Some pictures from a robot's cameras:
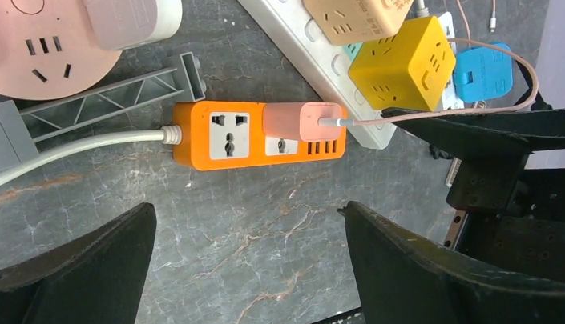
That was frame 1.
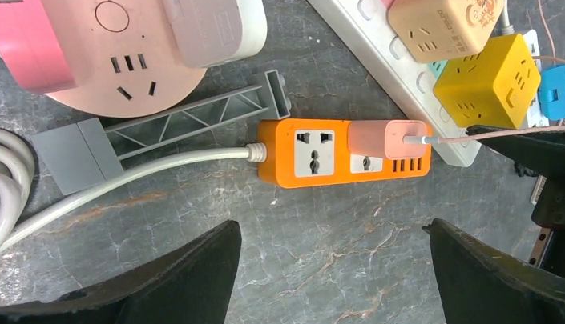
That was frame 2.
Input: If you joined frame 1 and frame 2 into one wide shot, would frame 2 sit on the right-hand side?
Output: no
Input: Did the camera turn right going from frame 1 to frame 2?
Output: no
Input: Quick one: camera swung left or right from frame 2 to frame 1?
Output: right
